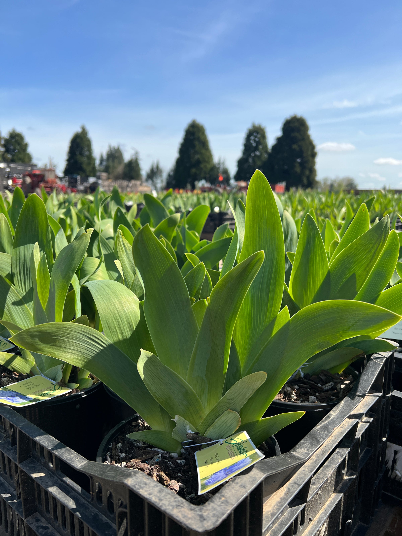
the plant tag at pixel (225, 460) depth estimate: 15.0 inches.
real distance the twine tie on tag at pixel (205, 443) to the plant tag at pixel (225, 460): 1.9 inches.
